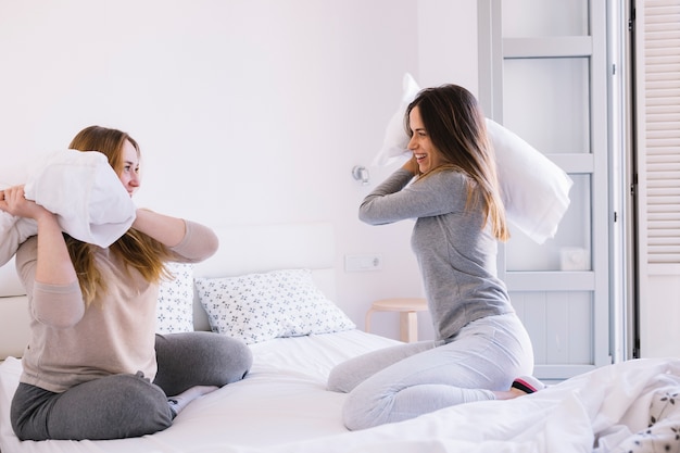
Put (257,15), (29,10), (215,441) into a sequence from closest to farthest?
(215,441)
(29,10)
(257,15)

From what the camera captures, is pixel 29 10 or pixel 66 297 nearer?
pixel 66 297

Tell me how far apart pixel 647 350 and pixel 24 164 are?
108 inches

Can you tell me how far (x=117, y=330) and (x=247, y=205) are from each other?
1.58m

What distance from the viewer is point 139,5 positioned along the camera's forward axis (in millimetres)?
3012

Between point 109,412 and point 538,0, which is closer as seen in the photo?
point 109,412

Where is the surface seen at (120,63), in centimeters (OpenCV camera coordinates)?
(-94, -70, 297)

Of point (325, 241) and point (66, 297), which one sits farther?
point (325, 241)

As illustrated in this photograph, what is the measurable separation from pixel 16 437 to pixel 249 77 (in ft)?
6.70

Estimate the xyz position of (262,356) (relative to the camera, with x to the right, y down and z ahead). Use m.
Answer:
(-0.28, 0.47, 2.51)

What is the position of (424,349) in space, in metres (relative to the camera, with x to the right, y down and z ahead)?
(0.25, 0.36, 2.04)

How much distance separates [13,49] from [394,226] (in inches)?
77.0

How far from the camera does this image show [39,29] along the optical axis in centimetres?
280

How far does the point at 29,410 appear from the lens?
1.65 m

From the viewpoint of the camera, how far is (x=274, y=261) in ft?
10.5

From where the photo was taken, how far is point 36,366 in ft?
5.52

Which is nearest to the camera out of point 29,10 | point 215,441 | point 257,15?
point 215,441

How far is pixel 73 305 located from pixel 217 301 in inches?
51.4

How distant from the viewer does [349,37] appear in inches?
140

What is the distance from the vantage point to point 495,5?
9.79 ft

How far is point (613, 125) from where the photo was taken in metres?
3.00

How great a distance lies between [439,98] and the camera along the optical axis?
200 cm

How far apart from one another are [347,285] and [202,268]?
2.72 feet
